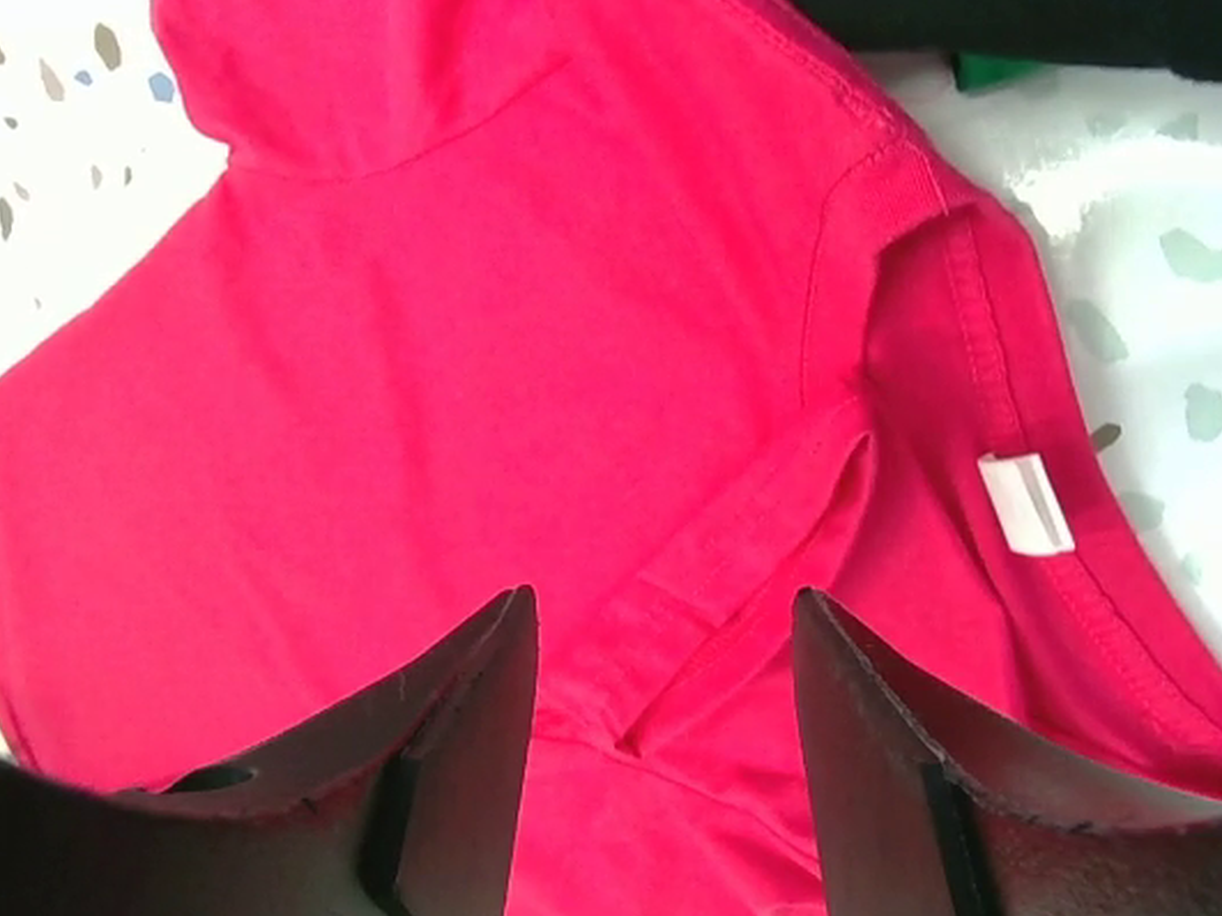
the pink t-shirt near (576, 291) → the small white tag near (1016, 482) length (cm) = 14.4
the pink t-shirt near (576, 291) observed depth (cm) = 28.6
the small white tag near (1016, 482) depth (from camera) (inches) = 8.9
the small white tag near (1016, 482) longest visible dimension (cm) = 2.6
